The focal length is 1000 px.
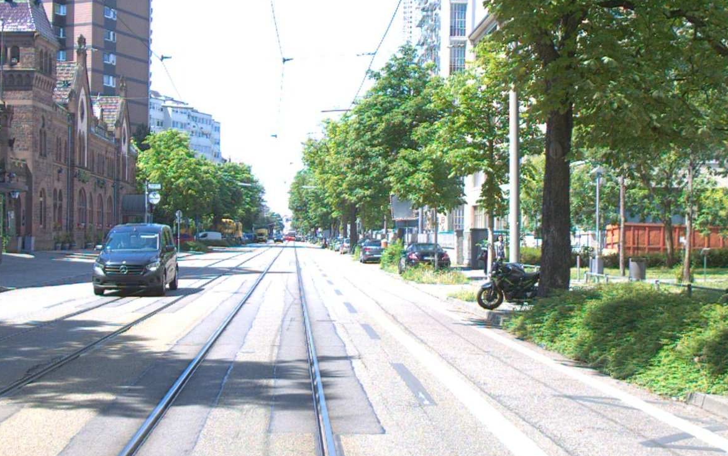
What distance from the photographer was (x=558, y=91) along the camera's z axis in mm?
18026

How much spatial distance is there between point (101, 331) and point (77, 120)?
52.0 meters

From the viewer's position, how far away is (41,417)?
8354 mm

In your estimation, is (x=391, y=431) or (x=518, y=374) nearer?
(x=391, y=431)

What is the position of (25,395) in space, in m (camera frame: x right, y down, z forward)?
(-3.28, 1.54, 9.57)

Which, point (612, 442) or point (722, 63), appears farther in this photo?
point (722, 63)

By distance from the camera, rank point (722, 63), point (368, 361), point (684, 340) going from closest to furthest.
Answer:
1. point (684, 340)
2. point (368, 361)
3. point (722, 63)

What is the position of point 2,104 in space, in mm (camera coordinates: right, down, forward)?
(-19287, -6270, 52727)

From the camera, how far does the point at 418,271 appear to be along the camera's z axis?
38.2 metres

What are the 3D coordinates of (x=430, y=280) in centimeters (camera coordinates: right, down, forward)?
(240, 179, 3624)

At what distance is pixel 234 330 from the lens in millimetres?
16794

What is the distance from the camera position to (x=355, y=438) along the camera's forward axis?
783 cm

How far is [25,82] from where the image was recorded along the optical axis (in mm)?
56028

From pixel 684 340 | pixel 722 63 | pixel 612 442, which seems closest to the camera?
pixel 612 442

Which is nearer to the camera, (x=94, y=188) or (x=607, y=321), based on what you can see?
(x=607, y=321)

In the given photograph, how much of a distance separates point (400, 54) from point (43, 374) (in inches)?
1555

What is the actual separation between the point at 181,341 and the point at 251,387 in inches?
193

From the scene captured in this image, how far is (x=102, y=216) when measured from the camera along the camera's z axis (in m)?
77.2

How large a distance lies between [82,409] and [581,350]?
26.2 ft

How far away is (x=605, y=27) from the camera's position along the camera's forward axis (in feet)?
64.5

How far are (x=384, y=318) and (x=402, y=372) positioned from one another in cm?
853

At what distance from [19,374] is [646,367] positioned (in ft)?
23.9

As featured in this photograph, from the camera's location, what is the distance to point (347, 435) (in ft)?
26.3
